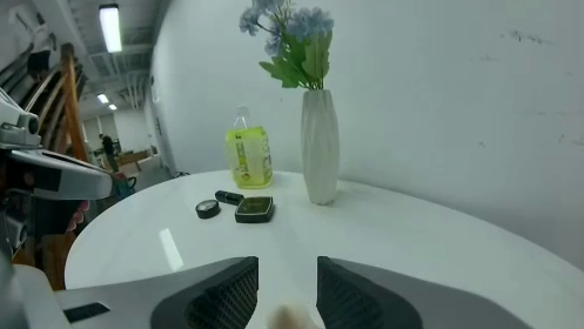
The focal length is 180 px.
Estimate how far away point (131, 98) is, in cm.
333.5
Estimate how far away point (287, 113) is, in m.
0.538
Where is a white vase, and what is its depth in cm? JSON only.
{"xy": [320, 138], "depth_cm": 29.2}
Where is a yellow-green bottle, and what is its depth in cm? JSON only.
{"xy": [247, 143], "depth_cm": 40.6}
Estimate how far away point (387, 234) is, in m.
0.247
